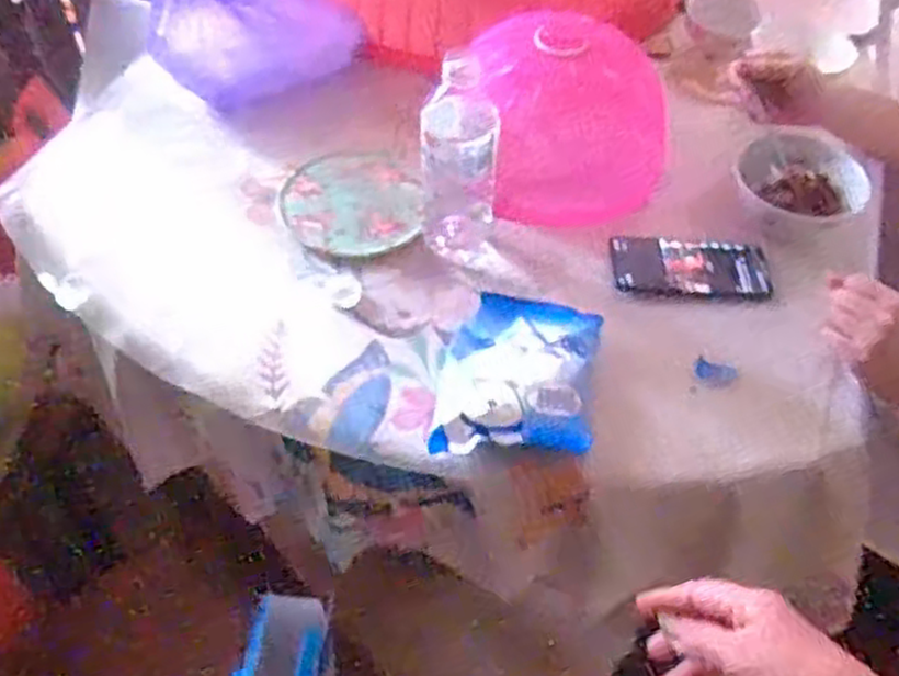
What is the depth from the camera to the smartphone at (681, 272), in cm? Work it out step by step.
Opposite edges: (611, 265), (770, 274)
True size parallel to the image plane ≈ 15.7 cm
Size in the image = √((770 - 611)² + (274 - 265)²) = 159 px
Focal length ≈ 870 px
Depth = focal length × true size / size in the image = 870 × 15.7 / 159 = 85.9 cm
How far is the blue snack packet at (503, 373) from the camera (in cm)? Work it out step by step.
Opposite edges: (441, 361), (593, 361)
True size parallel to the image plane ≈ 13.1 cm
Size in the image = 593 - 441 = 152 px
Depth = focal length × true size / size in the image = 870 × 13.1 / 152 = 75.0 cm
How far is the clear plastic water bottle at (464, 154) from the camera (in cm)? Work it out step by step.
Opposite edges: (459, 49), (459, 261)
True size parallel to the image plane ≈ 19.6 cm
Size in the image = 261 - 49 = 212 px
Depth = focal length × true size / size in the image = 870 × 19.6 / 212 = 80.4 cm
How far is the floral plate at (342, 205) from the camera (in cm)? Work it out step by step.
Opposite edges: (278, 204), (424, 204)
True size parallel to the image plane ≈ 15.1 cm
Size in the image = 424 - 278 = 146 px
Depth = focal length × true size / size in the image = 870 × 15.1 / 146 = 90.0 cm
